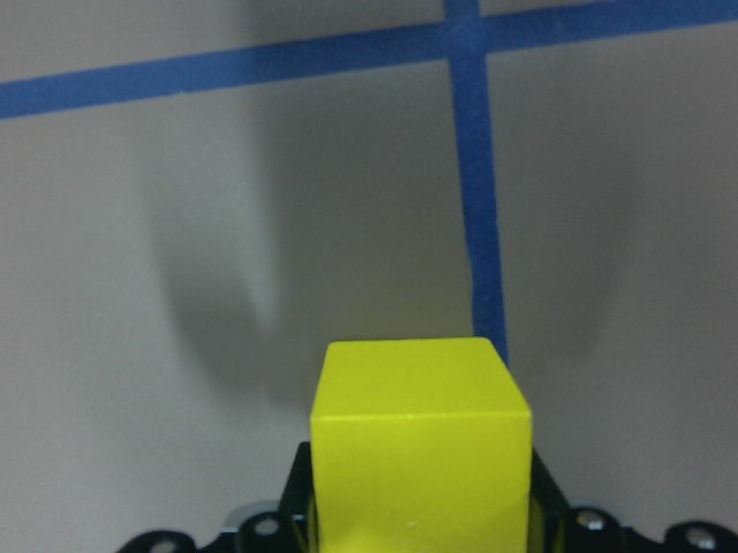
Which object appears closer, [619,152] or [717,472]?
[619,152]

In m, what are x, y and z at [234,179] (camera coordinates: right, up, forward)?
(-0.041, 0.029, 0.158)

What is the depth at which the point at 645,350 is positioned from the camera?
0.168m

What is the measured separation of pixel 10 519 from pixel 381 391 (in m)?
0.145

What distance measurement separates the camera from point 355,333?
6.59 inches

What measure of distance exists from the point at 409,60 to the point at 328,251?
0.060m

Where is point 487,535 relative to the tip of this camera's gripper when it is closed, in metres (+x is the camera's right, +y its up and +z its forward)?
(0.016, -0.005, -0.029)

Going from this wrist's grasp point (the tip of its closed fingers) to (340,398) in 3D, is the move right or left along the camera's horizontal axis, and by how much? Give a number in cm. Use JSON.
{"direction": "left", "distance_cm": 2.0}

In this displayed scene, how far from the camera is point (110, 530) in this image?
0.183m

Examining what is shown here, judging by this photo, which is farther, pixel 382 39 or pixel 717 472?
pixel 717 472

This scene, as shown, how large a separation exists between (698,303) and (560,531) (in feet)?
0.297

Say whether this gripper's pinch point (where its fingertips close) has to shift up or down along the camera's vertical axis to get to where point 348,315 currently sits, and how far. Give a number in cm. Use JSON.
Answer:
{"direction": "up", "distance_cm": 4.6}

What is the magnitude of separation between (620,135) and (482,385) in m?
0.083

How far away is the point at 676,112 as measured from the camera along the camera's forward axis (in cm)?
15.3

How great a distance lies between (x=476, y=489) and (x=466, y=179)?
3.34 inches

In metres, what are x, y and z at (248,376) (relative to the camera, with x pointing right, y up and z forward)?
(-0.039, -0.031, 0.171)

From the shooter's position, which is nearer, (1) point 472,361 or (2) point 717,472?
(1) point 472,361

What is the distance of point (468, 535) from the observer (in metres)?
0.131

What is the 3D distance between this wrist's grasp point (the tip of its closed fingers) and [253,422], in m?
0.054

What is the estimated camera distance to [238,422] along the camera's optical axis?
0.571 feet

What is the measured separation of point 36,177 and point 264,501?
4.91 inches

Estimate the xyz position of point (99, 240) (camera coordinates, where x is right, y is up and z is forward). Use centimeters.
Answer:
(-8.3, 1.2, 16.2)

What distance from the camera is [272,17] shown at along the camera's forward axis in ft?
0.487

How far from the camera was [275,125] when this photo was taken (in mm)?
154

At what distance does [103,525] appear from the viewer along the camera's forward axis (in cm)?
18.2
